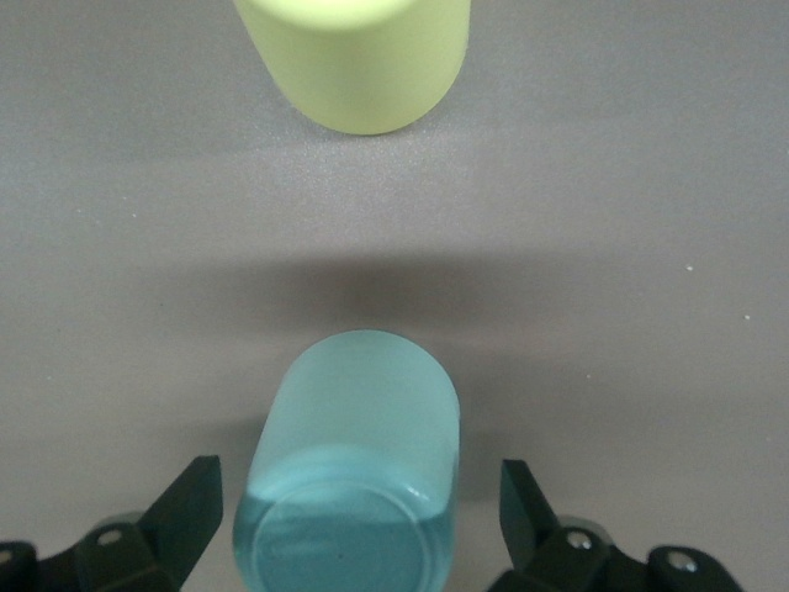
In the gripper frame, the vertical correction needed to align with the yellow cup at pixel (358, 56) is 123 mm up.
